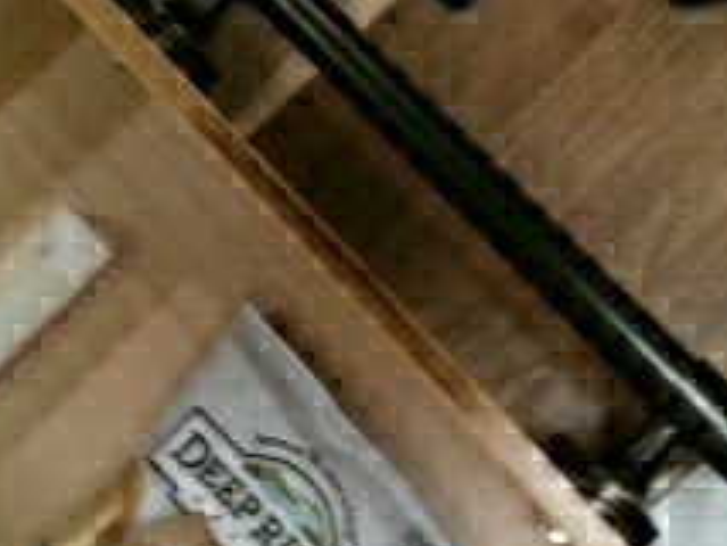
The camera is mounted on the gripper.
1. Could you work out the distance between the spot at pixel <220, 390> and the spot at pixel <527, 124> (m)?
Around 0.163m, point to point.
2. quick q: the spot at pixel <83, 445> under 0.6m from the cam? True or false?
true
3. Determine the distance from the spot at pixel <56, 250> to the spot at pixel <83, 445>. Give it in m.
roughly 0.080m
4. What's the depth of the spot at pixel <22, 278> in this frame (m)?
0.396m from the camera.
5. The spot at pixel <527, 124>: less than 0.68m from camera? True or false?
true
